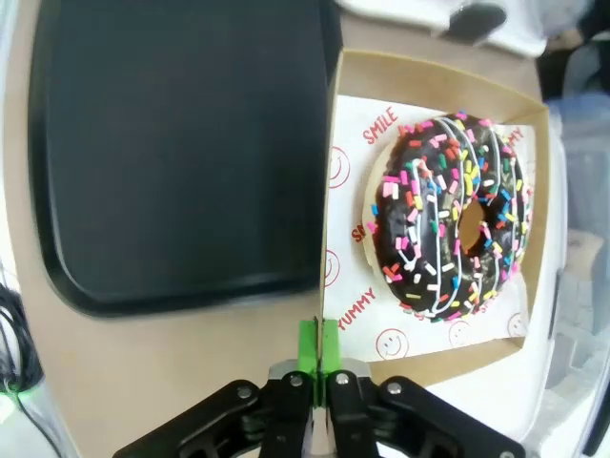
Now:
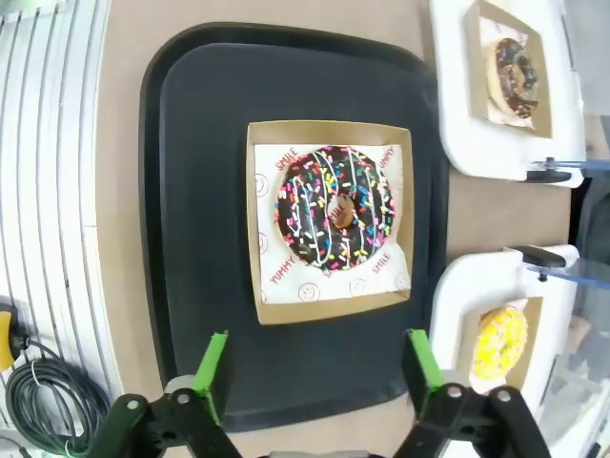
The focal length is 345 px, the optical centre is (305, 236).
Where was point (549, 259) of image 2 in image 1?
hidden
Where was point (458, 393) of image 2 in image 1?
on the gripper
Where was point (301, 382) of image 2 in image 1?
[182, 253]
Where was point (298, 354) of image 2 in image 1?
[175, 216]
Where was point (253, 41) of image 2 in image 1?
out of view
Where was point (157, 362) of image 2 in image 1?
[35, 223]
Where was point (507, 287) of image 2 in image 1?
hidden
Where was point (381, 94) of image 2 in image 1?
out of view
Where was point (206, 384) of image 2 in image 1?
on the gripper
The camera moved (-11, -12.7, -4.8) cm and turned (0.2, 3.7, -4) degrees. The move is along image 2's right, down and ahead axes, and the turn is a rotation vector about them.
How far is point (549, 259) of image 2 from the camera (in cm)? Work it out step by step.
In image 1: hidden, so can't triangulate
Estimated depth: about 31.2 cm
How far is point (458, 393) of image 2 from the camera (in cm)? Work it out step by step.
In image 1: it moves with the camera, so can't triangulate
Estimated depth: about 9.2 cm
